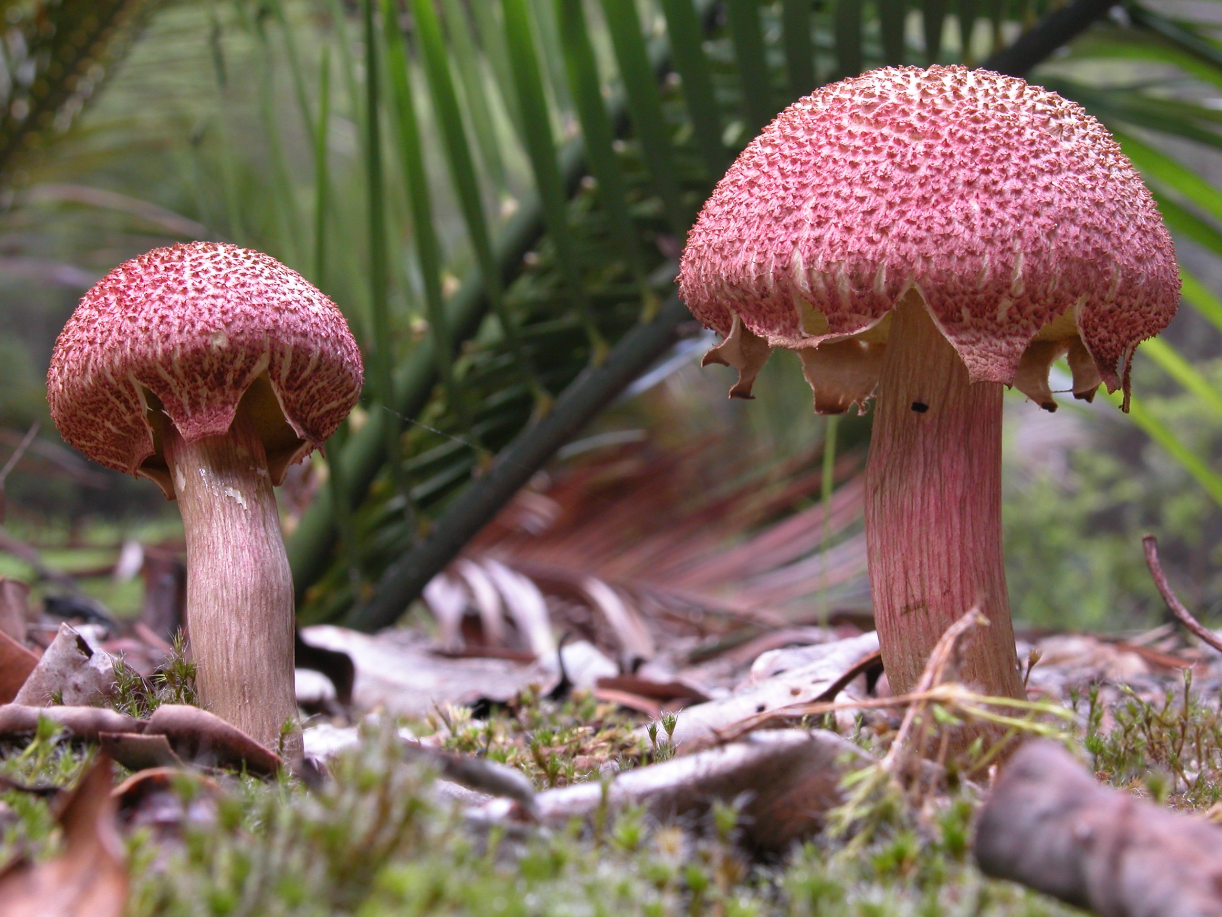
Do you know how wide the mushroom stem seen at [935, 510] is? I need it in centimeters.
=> 2.8 cm
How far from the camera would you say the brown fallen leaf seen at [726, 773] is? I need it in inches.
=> 8.7 in
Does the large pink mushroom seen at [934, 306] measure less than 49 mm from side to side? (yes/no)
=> no
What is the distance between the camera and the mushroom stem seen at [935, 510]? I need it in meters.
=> 0.289 m
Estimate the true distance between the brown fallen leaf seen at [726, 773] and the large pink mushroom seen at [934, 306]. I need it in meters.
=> 0.096 m
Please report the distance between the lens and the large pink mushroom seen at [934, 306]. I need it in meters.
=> 0.254 m
